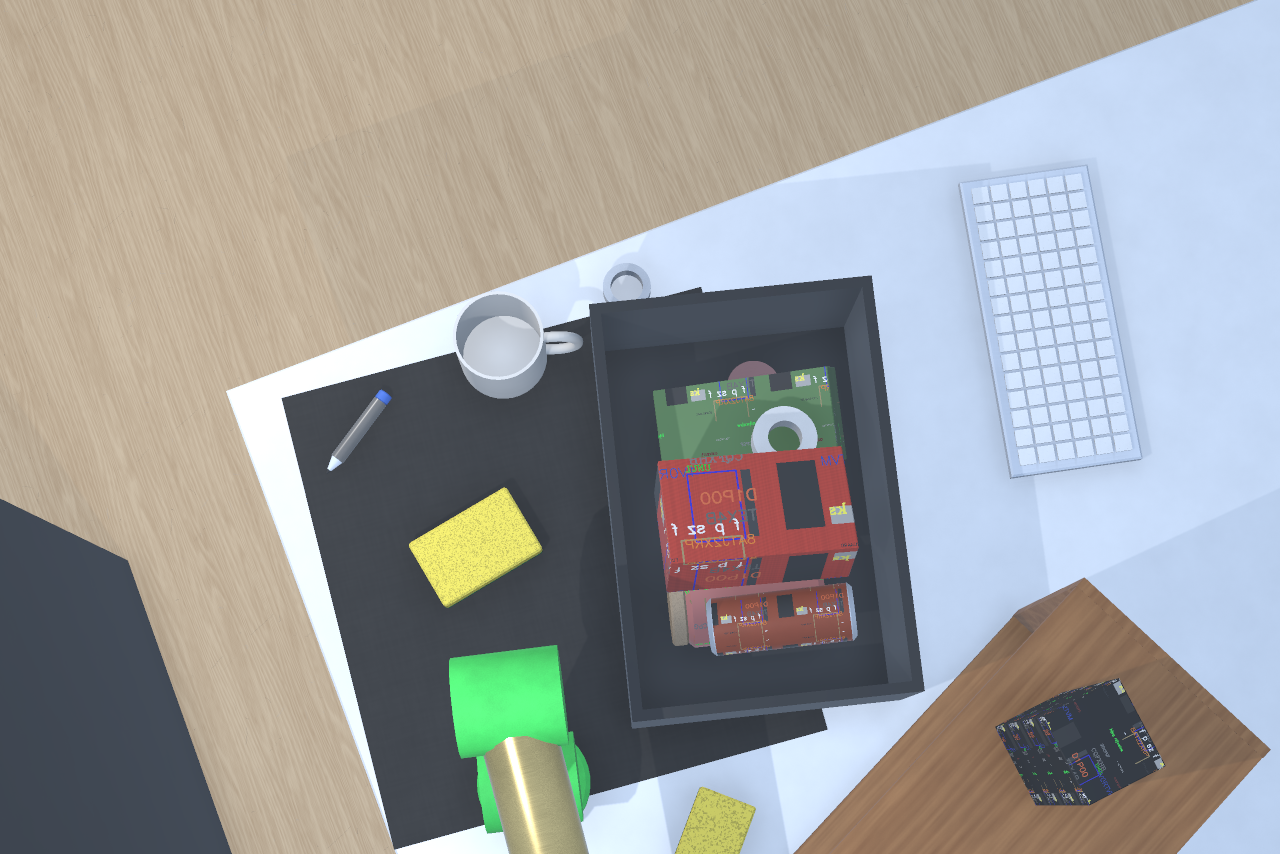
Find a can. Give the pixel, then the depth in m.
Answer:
(781, 619), 1.939 m

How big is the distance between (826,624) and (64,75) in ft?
4.94

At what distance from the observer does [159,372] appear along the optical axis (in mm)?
2835

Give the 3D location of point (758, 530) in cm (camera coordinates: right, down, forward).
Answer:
(10.4, 9.1, 188.7)

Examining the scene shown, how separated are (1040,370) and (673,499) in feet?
1.43

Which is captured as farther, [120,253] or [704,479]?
[120,253]

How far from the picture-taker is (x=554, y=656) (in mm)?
1721

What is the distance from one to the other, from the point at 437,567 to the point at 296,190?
97.6 cm

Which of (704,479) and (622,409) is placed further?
(622,409)

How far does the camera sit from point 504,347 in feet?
6.94

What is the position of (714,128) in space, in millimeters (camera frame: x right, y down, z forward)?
(101, -403, 2898)

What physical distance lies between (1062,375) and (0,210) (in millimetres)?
1503

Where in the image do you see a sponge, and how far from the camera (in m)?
[475,547], 2.060 m

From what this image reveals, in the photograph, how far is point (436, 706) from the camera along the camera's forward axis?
2.06 metres

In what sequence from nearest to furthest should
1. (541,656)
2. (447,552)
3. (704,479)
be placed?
(541,656) < (704,479) < (447,552)

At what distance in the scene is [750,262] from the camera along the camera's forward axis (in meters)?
2.14

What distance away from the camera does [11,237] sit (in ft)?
9.40

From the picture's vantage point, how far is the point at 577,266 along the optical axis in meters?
2.14

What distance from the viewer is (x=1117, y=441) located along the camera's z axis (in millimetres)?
2092
